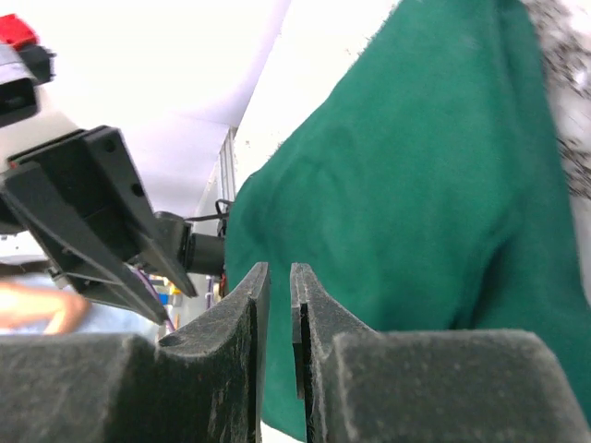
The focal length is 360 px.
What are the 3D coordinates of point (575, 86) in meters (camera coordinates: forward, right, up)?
(0.163, 0.126, 0.062)

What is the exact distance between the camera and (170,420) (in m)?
0.041

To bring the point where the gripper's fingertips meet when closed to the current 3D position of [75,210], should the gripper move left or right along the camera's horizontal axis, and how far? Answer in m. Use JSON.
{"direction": "left", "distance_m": 0.130}

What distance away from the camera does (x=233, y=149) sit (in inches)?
27.58

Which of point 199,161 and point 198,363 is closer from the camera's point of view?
point 198,363

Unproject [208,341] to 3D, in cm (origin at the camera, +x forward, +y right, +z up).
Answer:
(7.0, -1.7, -2.3)

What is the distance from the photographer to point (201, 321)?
8.6 cm

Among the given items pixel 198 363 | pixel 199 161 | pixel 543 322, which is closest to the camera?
pixel 198 363

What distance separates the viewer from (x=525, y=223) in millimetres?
112

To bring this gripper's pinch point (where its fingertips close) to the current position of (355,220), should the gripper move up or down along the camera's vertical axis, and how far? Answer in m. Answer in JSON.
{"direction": "up", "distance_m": 0.020}

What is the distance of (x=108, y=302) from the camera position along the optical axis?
0.810 ft

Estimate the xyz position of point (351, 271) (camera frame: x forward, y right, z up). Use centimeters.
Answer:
(18.5, 2.7, -2.5)

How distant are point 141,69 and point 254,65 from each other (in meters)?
0.193

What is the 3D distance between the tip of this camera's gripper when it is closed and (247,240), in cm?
18.2

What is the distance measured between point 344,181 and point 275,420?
14.4 cm

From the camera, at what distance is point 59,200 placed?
0.218 m

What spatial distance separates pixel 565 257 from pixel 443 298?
0.051 metres

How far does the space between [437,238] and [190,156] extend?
2.345 ft

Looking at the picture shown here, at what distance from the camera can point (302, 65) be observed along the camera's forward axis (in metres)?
0.460

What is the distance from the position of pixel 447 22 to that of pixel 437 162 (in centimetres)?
6.2

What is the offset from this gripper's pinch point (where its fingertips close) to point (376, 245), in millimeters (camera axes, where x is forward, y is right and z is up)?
(20, 43, 8)

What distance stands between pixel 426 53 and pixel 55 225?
0.727ft

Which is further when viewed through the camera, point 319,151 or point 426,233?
point 319,151

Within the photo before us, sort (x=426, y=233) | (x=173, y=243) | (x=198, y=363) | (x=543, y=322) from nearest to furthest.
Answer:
(x=198, y=363) < (x=543, y=322) < (x=426, y=233) < (x=173, y=243)

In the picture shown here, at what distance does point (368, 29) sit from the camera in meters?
0.330

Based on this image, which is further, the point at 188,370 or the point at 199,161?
the point at 199,161

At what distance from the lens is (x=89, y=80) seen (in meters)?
0.615
